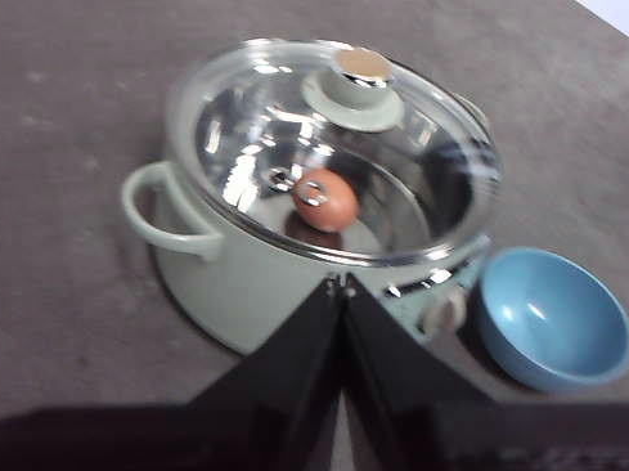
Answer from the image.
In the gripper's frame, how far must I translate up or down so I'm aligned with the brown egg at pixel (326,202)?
103 mm down
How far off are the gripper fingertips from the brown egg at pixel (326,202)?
309 mm
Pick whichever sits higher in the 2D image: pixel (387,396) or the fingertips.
the fingertips
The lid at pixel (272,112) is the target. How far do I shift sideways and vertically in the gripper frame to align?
55 mm to the left; 46 mm down
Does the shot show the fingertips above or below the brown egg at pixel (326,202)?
below
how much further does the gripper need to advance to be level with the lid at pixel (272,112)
341 mm
